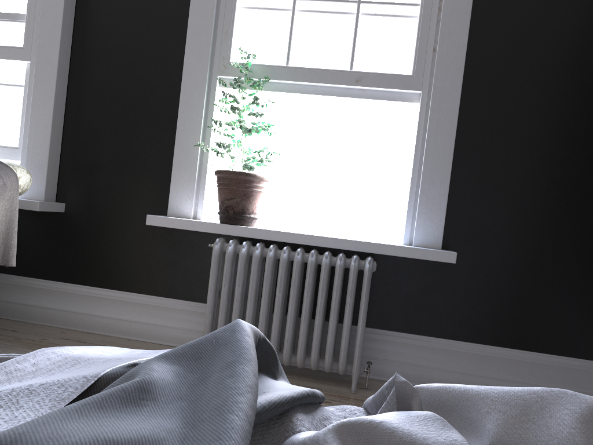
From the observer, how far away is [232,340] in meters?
0.83

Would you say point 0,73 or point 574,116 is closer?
point 574,116

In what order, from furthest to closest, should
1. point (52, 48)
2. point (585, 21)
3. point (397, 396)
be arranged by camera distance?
point (52, 48) > point (585, 21) > point (397, 396)

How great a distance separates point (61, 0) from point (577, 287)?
3989 mm

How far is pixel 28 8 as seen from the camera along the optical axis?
146 inches

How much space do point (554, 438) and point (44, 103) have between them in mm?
3864

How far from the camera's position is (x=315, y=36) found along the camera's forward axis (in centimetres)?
341

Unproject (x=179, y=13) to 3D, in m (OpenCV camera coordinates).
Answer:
(-0.83, -1.55, 3.64)

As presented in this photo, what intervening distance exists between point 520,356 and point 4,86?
13.5 ft

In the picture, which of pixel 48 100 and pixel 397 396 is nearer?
pixel 397 396

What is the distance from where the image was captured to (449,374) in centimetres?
335

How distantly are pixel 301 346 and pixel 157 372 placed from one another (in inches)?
97.9

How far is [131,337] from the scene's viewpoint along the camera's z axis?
3684 millimetres

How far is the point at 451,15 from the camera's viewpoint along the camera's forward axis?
322 cm

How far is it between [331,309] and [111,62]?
2.38 meters

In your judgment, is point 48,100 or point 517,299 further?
point 48,100

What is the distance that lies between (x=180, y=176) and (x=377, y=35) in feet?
5.25

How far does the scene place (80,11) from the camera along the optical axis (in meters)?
3.76

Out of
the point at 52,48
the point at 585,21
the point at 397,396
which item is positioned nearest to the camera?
the point at 397,396

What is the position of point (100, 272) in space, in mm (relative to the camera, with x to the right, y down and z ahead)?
(-1436, 287, 3760)

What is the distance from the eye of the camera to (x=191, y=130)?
3492mm

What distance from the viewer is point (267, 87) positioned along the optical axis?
11.4 ft

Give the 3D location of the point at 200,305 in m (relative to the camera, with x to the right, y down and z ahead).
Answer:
(-0.68, 0.52, 3.64)
